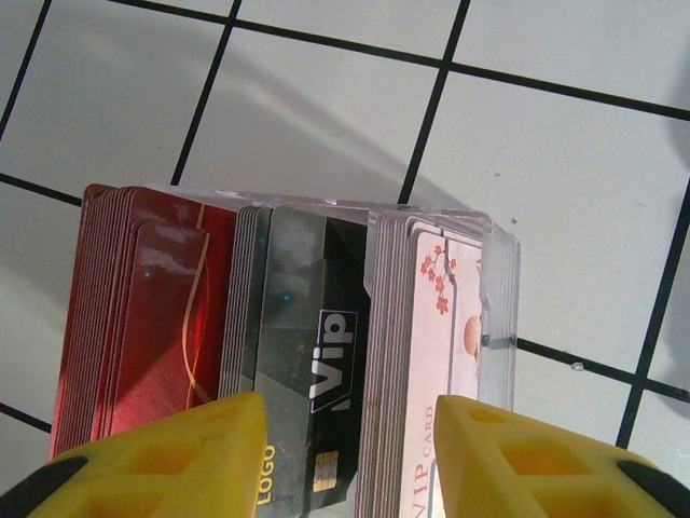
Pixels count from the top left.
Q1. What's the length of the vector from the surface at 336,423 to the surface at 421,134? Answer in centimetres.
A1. about 11.5 cm

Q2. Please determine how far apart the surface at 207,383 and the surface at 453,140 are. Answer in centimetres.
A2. about 12.8 cm

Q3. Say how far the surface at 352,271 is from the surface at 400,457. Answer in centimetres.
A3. about 5.4 cm

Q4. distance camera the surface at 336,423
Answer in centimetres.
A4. about 12.7 cm

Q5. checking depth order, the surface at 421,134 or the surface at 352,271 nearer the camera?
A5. the surface at 352,271

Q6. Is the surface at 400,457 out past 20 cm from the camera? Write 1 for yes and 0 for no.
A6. 0

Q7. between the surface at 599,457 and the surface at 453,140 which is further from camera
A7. the surface at 453,140

